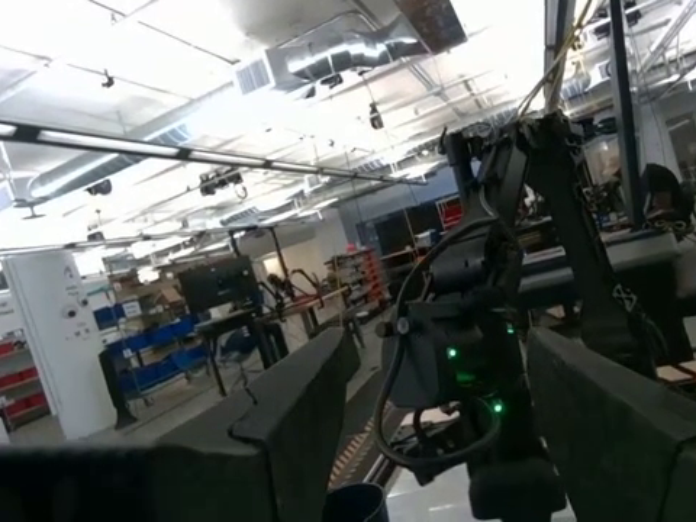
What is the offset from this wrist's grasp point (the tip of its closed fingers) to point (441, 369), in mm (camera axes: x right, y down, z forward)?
(46, 57, 223)

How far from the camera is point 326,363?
0.282ft

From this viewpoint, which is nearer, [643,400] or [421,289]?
[643,400]

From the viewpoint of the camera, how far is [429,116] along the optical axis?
18.374 feet

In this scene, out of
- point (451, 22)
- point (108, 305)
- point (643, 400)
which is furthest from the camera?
point (108, 305)

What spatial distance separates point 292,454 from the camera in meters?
0.07

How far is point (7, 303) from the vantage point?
530.4cm

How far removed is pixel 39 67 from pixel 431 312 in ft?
14.19

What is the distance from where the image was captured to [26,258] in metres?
5.21

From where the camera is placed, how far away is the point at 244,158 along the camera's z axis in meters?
5.45

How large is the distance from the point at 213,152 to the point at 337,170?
4.719 feet

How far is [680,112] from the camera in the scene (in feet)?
15.39

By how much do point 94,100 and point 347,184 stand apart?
2701 mm

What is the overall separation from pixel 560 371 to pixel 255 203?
5949 mm

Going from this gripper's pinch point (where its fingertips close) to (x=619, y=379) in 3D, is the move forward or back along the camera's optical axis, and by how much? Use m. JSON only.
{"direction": "back", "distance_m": 0.036}

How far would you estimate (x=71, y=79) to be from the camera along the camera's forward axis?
3913mm

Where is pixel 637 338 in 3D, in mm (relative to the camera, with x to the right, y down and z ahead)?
(341, 92, 519)

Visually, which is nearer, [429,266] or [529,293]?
[429,266]

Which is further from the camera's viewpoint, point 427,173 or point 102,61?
point 427,173

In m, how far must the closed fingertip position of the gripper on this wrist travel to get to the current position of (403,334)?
0.25

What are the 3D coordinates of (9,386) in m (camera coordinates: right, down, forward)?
(-3.485, 1.303, 5.185)

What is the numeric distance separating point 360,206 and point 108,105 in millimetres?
2755

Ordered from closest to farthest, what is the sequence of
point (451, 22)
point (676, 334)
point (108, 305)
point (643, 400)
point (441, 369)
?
point (643, 400)
point (441, 369)
point (676, 334)
point (451, 22)
point (108, 305)

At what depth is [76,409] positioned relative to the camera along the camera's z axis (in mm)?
5176

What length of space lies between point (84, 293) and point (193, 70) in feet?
9.64

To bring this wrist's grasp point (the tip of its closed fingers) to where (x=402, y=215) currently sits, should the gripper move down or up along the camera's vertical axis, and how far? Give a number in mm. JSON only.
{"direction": "up", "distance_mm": 566}

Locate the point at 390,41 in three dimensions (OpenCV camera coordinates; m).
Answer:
(0.346, -1.746, 3.720)
